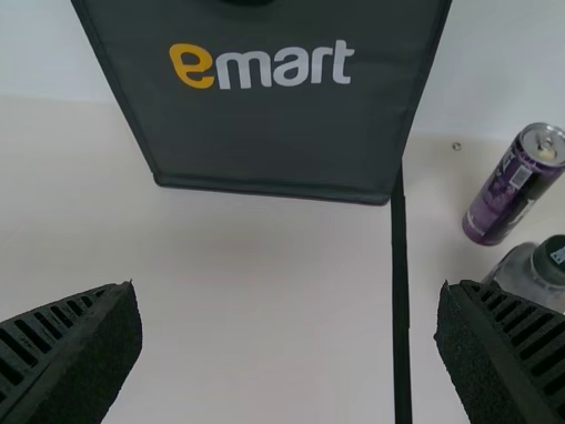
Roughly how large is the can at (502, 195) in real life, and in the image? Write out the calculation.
Actual size ≈ 15.7 cm
Endpoints: (467, 235), (561, 130)
Apparent size = √((561 − 467)² + (235 − 130)²) = 141 px
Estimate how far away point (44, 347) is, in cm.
8.6
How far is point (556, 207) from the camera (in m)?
0.57
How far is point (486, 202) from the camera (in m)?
0.48
